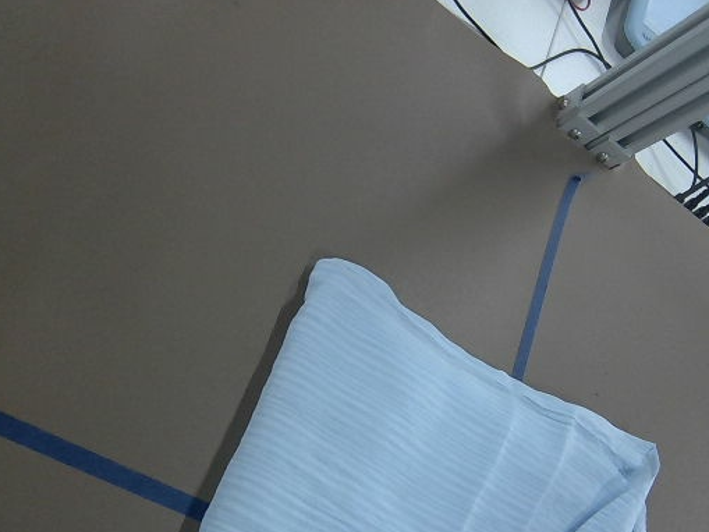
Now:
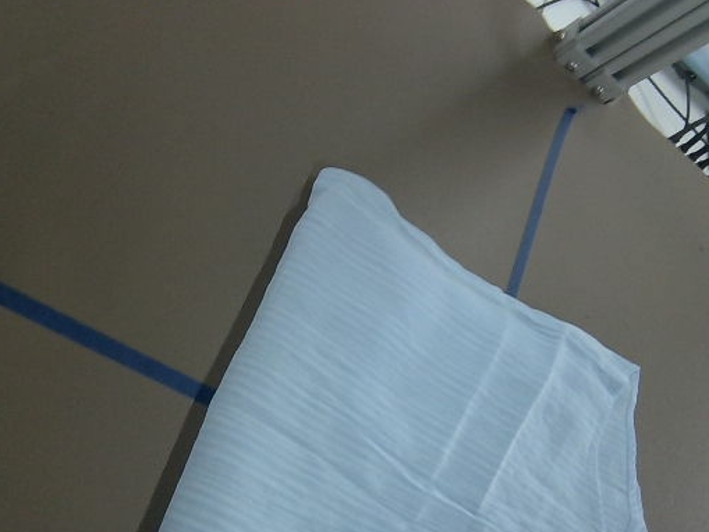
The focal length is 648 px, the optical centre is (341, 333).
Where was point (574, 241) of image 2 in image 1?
[582, 316]
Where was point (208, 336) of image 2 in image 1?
[199, 448]
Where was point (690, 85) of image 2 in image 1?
[697, 133]
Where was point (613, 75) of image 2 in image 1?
[618, 142]
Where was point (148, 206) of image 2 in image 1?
[136, 315]
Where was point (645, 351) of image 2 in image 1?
[658, 426]
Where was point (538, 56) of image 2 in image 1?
[540, 124]
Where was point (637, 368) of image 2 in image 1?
[651, 446]
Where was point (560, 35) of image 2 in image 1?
[563, 102]
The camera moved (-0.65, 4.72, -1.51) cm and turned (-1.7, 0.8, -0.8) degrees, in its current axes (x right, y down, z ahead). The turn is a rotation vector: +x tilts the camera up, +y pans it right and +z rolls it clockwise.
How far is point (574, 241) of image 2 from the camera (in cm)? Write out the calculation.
In image 1: (582, 316)
Lens distortion: small
Corrected for the turn = (582, 316) rotated by (1.7, -0.8, 0.8) degrees = (572, 300)
Disparity in y = 300 - 241 = 59 px
Pixels from centre = 300 - 333 = -33 px
Depth = (focal length × move down - pixels from centre × move ahead) / disparity = (648 × 4.72 - (-33) × (-1.51)) / 59 = (3058.56 - 49.83) / 59 = 3008.73 / 59 = 51.0 cm
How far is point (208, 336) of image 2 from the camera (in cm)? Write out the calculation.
In image 1: (199, 448)
Lens distortion: small
Corrected for the turn = (199, 448) rotated by (1.7, -0.8, 0.8) degrees = (189, 427)
Disparity in y = 427 - 336 = 91 px
Pixels from centre = 427 - 333 = 94 px
Depth = (focal length × move down - pixels from centre × move ahead) / disparity = (648 × 4.72 - 94 × (-1.51)) / 91 = (3058.56 - (-141.94)) / 91 = 3200.5 / 91 = 35.2 cm
